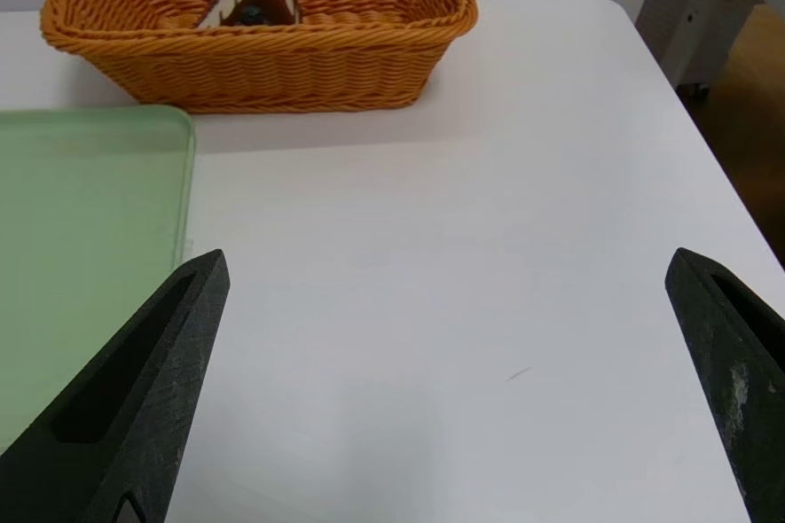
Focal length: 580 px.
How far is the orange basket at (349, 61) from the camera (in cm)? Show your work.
True size ~ 26.0 cm
Edge pixels: (47, 41), (451, 41)
Apparent size = 451 - 47 = 404 px
Distance = focal length * true size / apparent size = 580 * 26.0 / 404 = 37.3 cm
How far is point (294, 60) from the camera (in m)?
0.399
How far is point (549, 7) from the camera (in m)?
0.565
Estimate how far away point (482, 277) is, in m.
0.374
